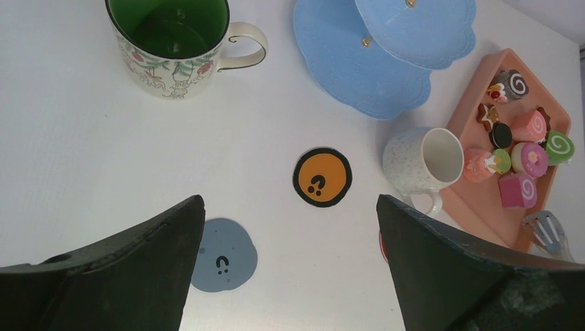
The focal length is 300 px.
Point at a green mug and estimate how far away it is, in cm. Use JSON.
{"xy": [173, 32], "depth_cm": 35.0}
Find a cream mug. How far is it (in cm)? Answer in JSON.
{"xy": [423, 162], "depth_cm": 37.5}
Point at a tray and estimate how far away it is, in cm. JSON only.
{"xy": [492, 222], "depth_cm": 51.2}
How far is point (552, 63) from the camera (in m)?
0.675
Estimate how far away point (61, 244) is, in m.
0.293
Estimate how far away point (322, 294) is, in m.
0.390
